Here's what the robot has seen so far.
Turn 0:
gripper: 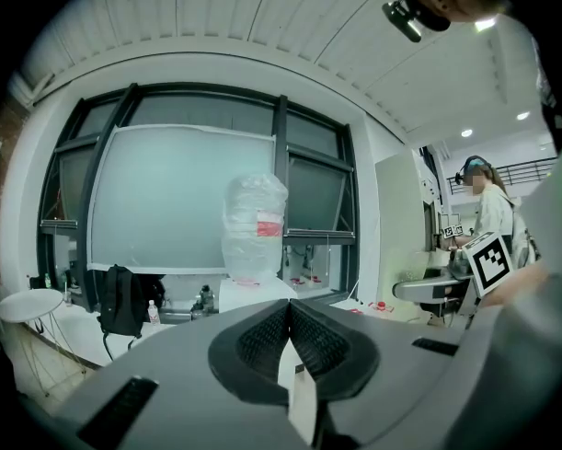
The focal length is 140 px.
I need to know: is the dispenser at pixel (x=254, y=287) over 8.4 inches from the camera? Yes.
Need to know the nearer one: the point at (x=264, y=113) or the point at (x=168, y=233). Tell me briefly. I'd say the point at (x=168, y=233).
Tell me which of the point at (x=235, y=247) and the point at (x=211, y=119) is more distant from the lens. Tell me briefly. I think the point at (x=211, y=119).
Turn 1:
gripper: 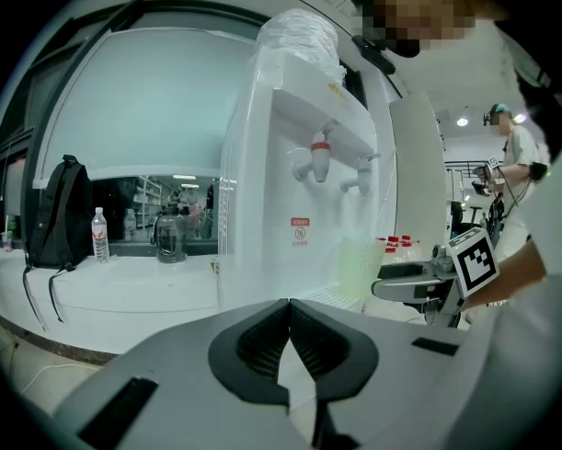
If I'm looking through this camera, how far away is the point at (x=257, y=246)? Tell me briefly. The camera is 5.5 inches from the point at (x=257, y=246).
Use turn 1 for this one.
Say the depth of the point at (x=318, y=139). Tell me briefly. About 6.0 inches.
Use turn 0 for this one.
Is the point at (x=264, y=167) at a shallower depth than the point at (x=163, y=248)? No.
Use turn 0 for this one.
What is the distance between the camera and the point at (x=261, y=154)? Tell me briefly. Roughly 46.1 inches.
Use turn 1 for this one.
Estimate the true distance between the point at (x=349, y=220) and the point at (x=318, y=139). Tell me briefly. Close to 6.9 inches.
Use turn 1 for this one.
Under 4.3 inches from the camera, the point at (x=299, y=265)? No.
